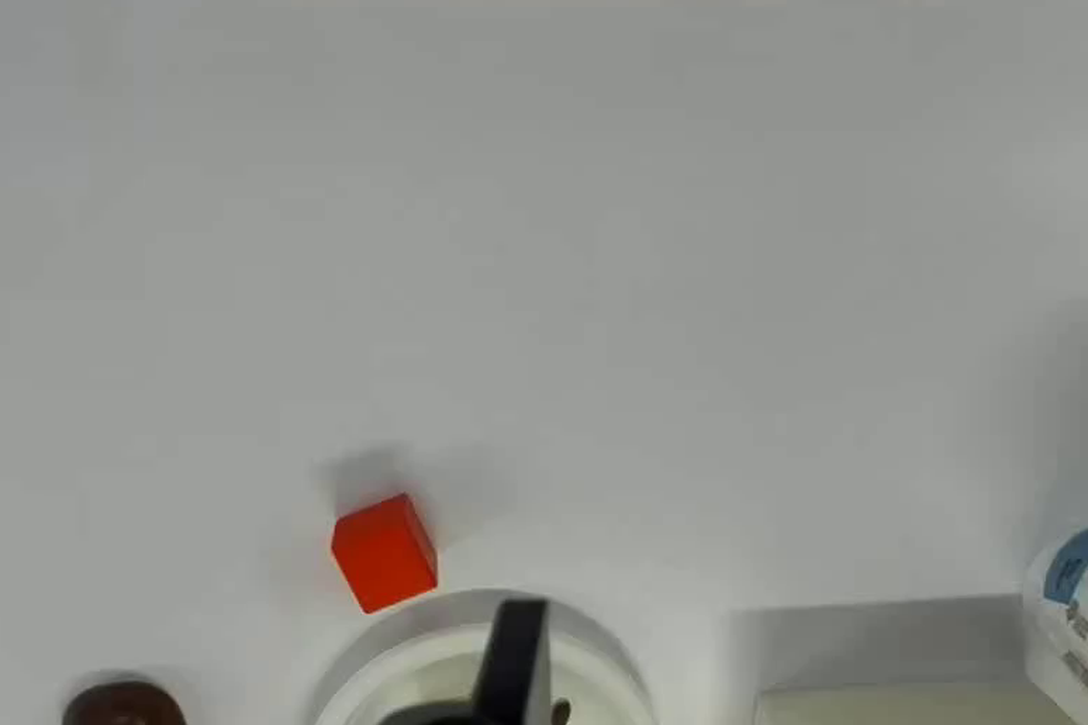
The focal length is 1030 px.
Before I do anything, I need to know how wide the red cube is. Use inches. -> 1.3 inches
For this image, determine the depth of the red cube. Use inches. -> 14.6 inches
